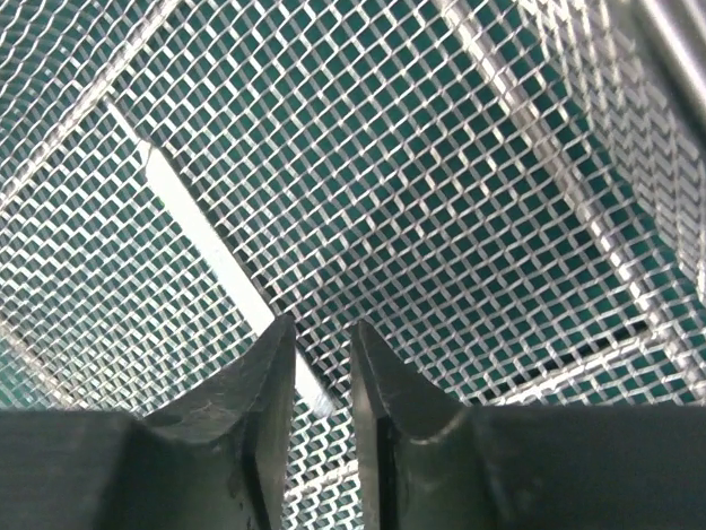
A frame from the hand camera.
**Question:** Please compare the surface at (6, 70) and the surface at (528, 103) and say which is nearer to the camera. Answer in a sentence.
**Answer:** The closer one is the surface at (528, 103).

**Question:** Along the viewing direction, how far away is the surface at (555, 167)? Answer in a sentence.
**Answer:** It's about 128 millimeters away.

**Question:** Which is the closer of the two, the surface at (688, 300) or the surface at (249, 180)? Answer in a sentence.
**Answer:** The surface at (688, 300) is closer.

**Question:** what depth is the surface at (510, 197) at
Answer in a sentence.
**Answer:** I'd say 133 millimeters.

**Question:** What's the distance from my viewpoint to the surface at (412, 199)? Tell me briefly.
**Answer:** Looks like 140 millimeters.

